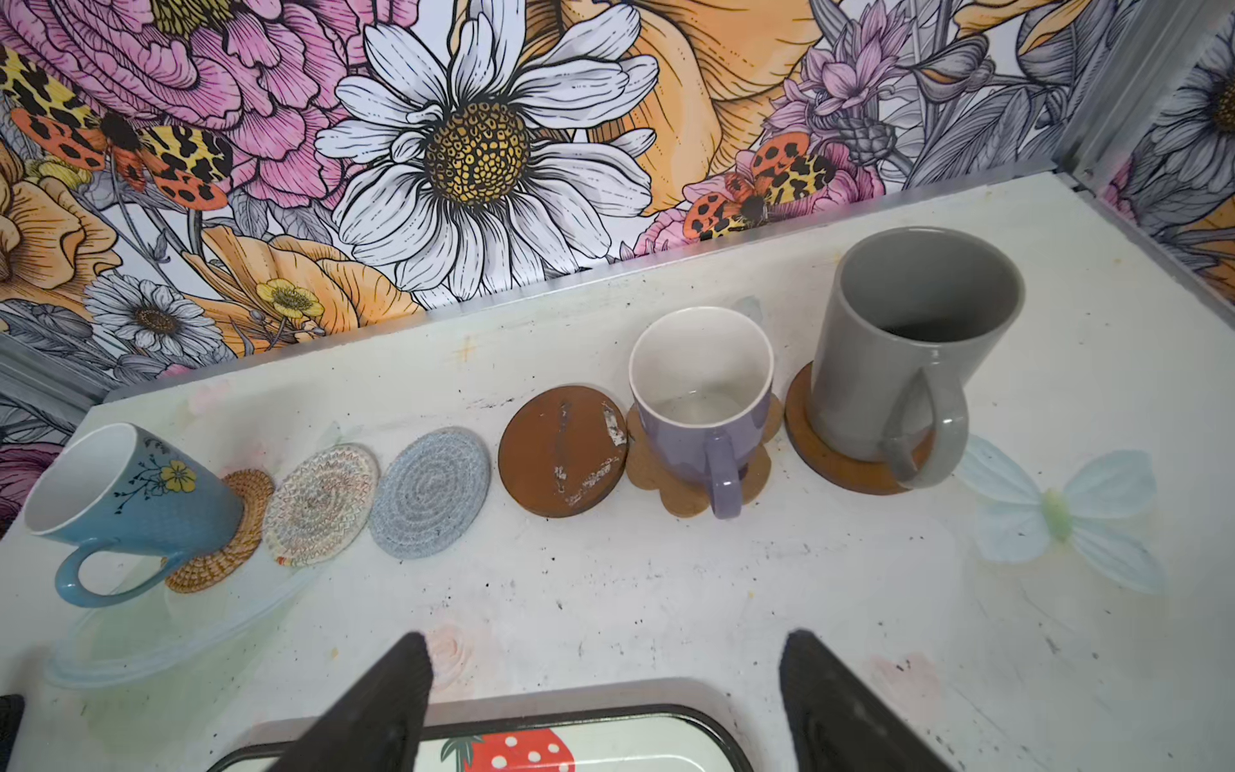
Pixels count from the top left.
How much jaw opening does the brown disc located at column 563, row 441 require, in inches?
Maybe 4.2 inches.
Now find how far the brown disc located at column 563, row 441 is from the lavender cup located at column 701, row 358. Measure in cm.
I get 12.7 centimeters.
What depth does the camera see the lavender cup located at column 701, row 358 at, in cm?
I'd say 31.1 centimeters.
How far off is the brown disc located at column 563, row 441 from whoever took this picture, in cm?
35.5 centimeters.
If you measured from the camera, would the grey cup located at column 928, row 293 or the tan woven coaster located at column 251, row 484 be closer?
Closer: the grey cup
